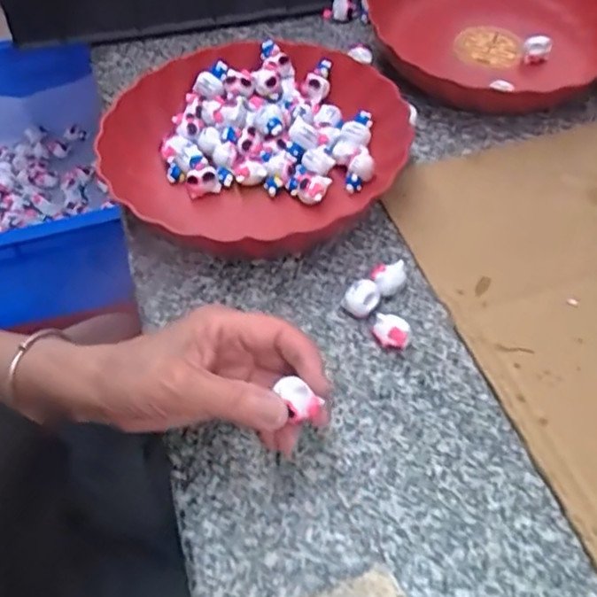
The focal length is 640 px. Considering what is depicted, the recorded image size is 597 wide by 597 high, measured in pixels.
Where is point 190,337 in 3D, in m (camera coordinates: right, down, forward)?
(-0.058, 0.021, 0.342)

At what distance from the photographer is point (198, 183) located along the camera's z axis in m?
0.523

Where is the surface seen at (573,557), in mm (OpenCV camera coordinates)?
(149, 140, 345)

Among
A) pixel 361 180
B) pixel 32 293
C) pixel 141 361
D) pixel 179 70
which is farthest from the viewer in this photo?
pixel 32 293

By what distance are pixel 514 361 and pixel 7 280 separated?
52.8 centimetres

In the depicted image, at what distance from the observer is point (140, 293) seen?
478 mm

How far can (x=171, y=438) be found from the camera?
0.400 metres

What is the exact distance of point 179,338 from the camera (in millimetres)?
341

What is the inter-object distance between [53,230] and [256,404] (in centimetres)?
44.4

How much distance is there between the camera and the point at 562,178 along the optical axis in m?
0.519

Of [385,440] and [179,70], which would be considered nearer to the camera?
[385,440]

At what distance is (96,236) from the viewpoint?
0.676 metres

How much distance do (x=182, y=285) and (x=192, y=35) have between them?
0.358 metres

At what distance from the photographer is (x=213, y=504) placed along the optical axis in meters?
0.373

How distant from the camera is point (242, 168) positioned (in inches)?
20.85

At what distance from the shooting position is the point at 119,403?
0.338 meters

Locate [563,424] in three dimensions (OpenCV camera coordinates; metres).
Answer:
(0.160, 0.076, 0.384)

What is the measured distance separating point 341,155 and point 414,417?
0.785ft

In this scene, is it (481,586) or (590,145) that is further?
(590,145)

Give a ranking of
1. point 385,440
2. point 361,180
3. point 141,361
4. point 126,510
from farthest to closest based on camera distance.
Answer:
1. point 361,180
2. point 126,510
3. point 385,440
4. point 141,361

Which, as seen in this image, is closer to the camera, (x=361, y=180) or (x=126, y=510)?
(x=126, y=510)

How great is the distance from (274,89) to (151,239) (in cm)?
18.3

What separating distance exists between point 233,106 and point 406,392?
294mm
